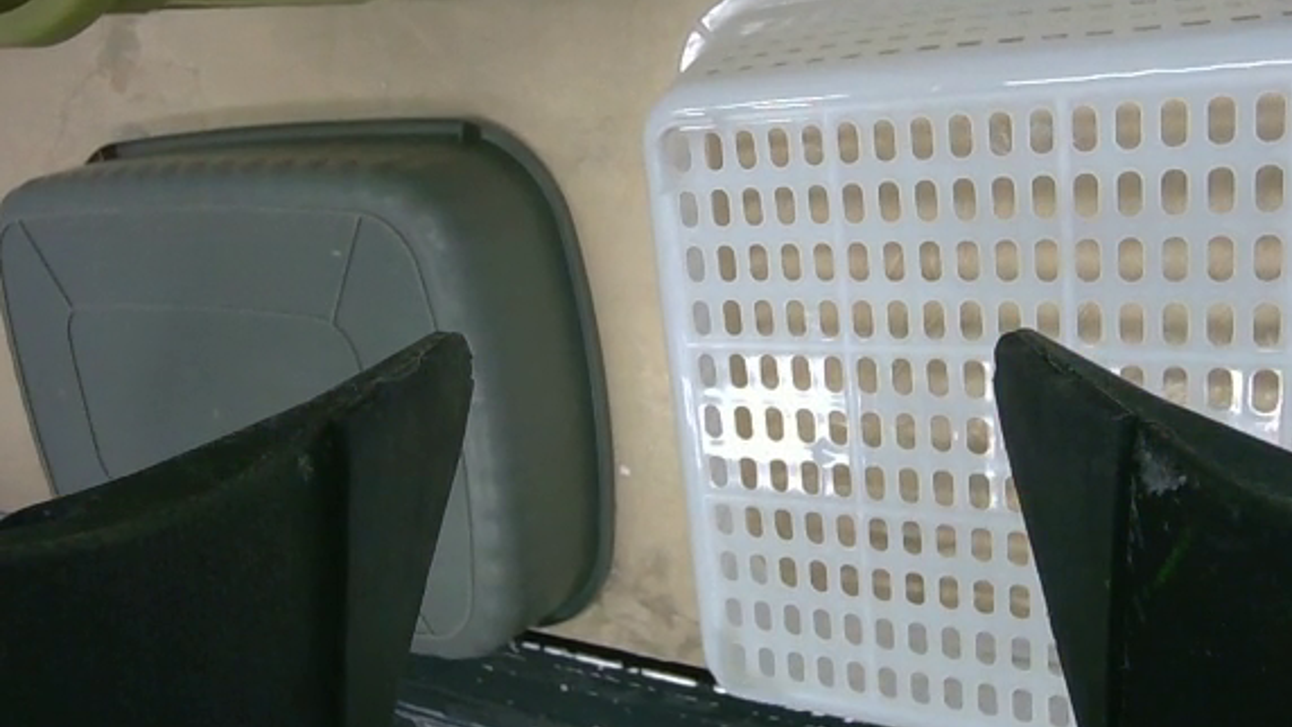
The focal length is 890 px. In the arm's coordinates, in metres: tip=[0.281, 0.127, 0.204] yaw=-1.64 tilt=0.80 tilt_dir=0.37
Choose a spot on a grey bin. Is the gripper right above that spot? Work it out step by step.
Grey bin: pixel (204, 281)
Where the gripper would land: (875, 253)
Error right in the picture ≈ -0.318 m
Error up in the picture ≈ -0.040 m
Picture right, in the arm's axes = (cos(yaw), sin(yaw)) = (cos(-1.64), sin(-1.64)) = (-0.069, -0.998)
Picture up, in the arm's axes = (-sin(yaw), cos(yaw)) = (0.998, -0.069)
Move = error right × picture right + error up × picture up = -0.318 × (-0.069, -0.998) + (-0.040) × (0.998, -0.069) = (-0.018, 0.320) m
Target = tip + move = (0.281, 0.127) + (-0.018, 0.320) = (0.263, 0.447) m
Length of the move = √((-0.018)² + 0.320²) = 0.321 m
Lined up (within 0.02 m)? 0.321 ≥ 0.02, so no
